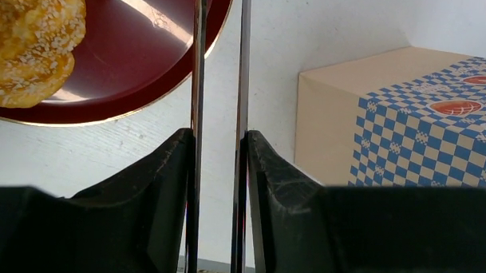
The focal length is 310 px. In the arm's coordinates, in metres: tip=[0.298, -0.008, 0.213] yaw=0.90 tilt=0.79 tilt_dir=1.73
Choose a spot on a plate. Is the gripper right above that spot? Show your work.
Plate: pixel (134, 54)
Going straight down, the gripper lands at: (113, 63)
Gap right in the picture ≈ 0.022 m
Gap up in the picture ≈ 0.006 m
Picture right, in the arm's axes = (cos(yaw), sin(yaw)) = (cos(0.90), sin(0.90)) = (0.622, 0.783)
Picture up, in the arm's axes = (-sin(yaw), cos(yaw)) = (-0.783, 0.622)
Move = gap right × picture right + gap up × picture up = 0.022 × (0.622, 0.783) + 0.006 × (-0.783, 0.622) = (0.009, 0.021) m
New position = tip + move = (0.298, -0.008) + (0.009, 0.021) = (0.307, 0.013) m
Length of the move = √(0.009² + 0.021²) = 0.023 m
Lined up (within 0.02 m)? 0.023 ≥ 0.02, so no
